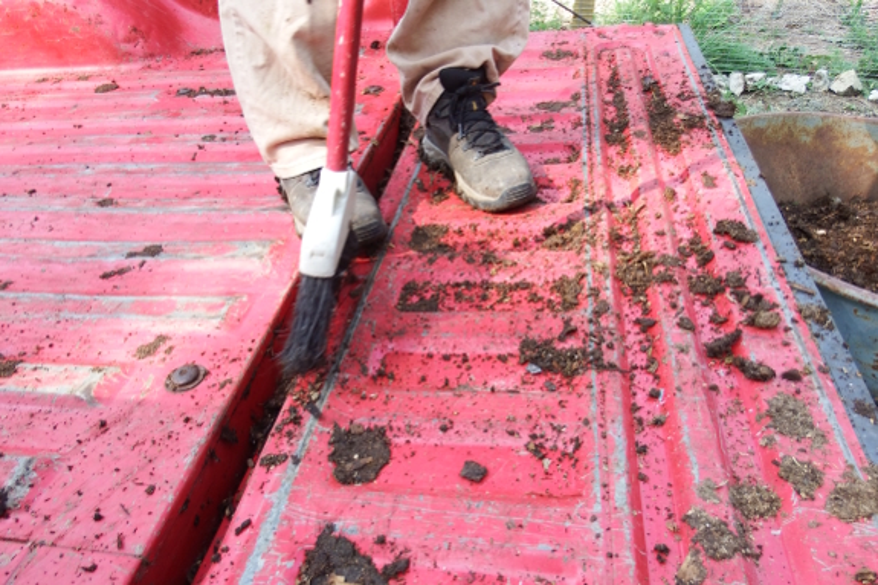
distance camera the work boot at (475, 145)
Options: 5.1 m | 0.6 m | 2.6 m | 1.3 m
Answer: 1.3 m
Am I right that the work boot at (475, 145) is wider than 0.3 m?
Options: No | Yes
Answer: No
